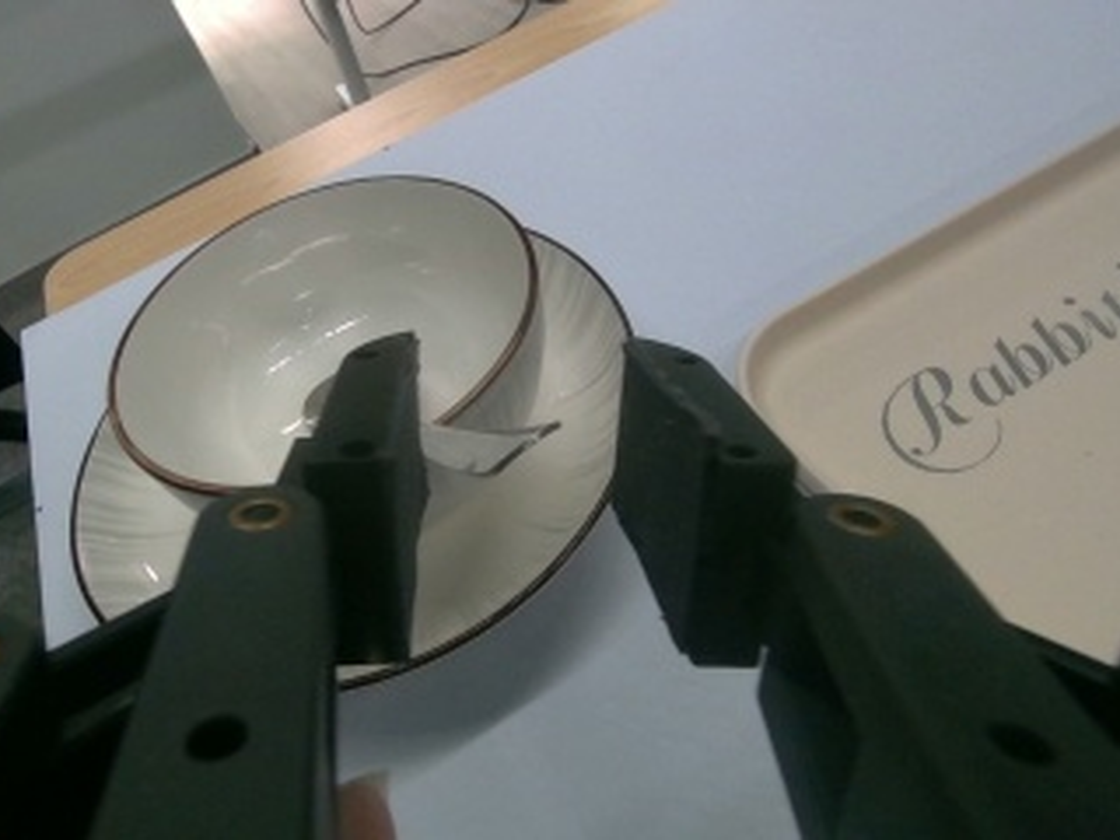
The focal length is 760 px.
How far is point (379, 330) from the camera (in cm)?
23.5
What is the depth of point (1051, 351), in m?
0.21
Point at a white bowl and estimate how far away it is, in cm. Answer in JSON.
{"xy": [379, 257], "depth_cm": 22.9}
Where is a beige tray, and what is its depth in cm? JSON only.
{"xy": [1037, 309], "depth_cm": 22.3}
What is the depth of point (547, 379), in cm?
24.4
